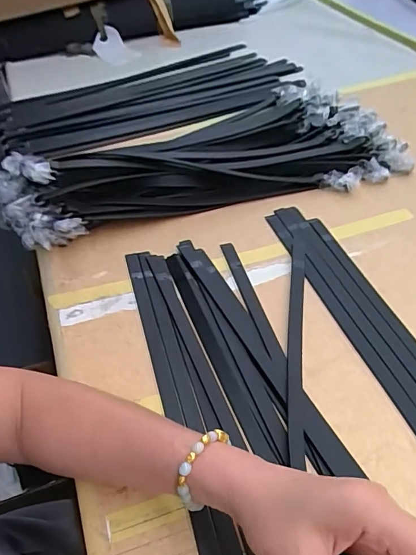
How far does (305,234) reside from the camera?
57.6 cm

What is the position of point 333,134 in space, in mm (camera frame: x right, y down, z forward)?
(194, -199, 707)

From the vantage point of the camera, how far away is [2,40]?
103.0 cm

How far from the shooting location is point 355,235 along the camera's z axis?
57.4cm

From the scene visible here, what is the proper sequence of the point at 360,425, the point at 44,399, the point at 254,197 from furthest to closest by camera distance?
the point at 254,197 → the point at 360,425 → the point at 44,399

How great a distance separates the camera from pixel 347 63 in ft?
3.949

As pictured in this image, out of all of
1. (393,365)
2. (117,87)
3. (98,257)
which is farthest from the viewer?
(117,87)

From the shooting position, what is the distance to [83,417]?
303 mm

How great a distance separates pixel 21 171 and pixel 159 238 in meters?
0.179

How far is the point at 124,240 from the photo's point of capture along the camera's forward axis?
59.0 cm

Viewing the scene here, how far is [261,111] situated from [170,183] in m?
0.299

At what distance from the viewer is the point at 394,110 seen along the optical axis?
0.835m

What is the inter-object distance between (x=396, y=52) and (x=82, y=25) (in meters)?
0.685

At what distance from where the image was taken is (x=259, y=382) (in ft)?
1.320

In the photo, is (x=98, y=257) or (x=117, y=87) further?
(x=117, y=87)

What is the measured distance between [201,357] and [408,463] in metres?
0.226

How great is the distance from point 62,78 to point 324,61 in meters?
0.635

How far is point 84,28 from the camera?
106.3cm

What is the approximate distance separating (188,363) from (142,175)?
0.292 m

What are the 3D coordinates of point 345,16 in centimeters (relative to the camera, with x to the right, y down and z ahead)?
(32.0, -55.5, 112.8)

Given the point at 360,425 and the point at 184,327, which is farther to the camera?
the point at 184,327

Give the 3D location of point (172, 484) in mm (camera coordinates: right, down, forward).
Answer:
(-25, 145, 261)

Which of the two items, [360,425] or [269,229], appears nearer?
[360,425]
